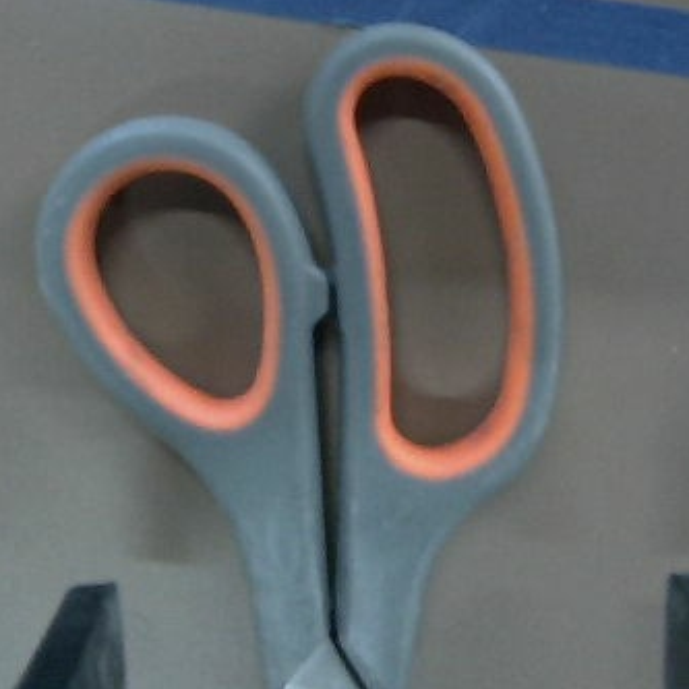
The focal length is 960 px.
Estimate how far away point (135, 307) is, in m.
0.16
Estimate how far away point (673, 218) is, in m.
0.15
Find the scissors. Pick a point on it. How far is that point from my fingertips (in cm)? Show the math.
Where the fingertips would meet: pixel (388, 609), depth: about 16.0 cm
Scissors: pixel (338, 634), depth: about 15.6 cm
Ahead = object depth - fingertip depth = 15.6 - 16.0 = -0.4 cm
Right of the fingertips: about -0.8 cm
Down from the fingertips: about 0.2 cm
Total distance = sqrt(ahead^2 + right^2 + down^2) = sqrt((-0.4)^2 + (-0.8)^2 + 0.2^2) = 0.9 cm
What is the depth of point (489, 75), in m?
0.15
